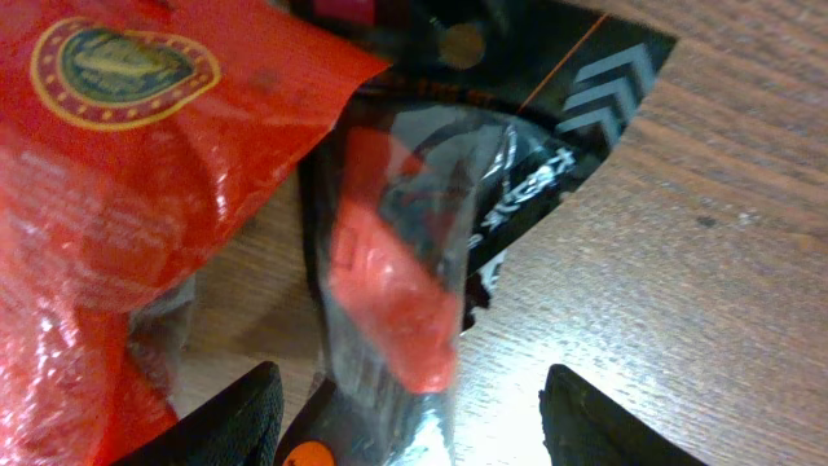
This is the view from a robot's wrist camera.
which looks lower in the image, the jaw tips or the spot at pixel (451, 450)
the spot at pixel (451, 450)
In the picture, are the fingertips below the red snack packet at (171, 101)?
yes
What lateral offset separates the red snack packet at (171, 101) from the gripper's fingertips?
left: 4.2 cm
